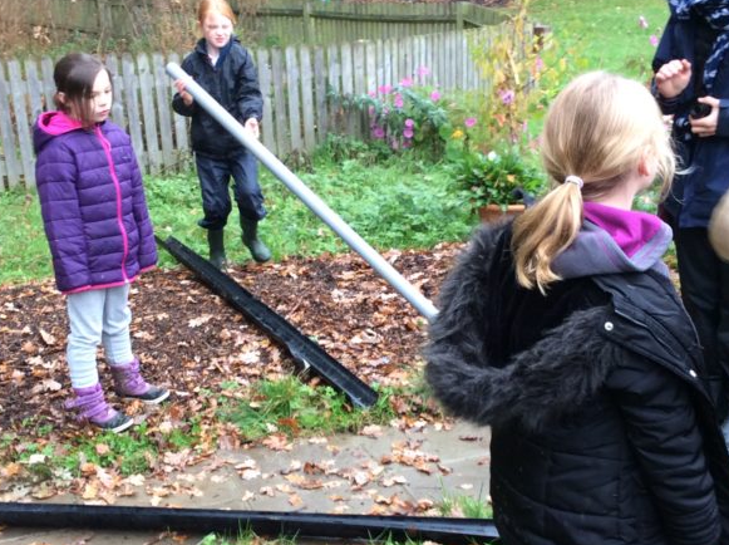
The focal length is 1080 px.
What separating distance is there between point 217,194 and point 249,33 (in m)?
9.59

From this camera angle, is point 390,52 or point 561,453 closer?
point 561,453

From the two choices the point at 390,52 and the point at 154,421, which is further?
the point at 390,52

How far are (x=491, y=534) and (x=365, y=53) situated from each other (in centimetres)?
790

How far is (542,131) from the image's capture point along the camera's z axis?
244 cm

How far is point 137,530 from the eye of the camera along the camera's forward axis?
13.6ft

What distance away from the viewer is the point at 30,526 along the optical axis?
14.0 feet

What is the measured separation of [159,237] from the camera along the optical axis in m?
7.49

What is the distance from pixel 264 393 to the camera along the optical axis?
17.1ft

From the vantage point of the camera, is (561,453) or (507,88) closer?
(561,453)

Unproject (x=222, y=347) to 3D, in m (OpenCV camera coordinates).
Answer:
(-0.76, 0.40, 5.81)

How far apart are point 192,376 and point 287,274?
1579 mm

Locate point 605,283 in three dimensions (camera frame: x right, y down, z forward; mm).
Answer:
(494, 22, 2225)

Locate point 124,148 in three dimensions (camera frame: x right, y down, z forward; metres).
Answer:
(-1.08, -0.56, 4.87)

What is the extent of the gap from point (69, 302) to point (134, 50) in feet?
36.4

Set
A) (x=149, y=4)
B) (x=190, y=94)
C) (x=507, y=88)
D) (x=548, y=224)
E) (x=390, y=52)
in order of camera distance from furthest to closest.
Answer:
(x=149, y=4) → (x=390, y=52) → (x=507, y=88) → (x=190, y=94) → (x=548, y=224)

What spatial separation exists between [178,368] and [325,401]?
0.92 meters

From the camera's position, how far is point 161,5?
13708 millimetres

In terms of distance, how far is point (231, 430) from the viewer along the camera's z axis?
16.5 feet

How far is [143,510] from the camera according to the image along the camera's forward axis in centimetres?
412

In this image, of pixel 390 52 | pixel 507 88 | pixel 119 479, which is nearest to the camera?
pixel 119 479

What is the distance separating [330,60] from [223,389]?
19.7 feet

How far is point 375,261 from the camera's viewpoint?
181 inches
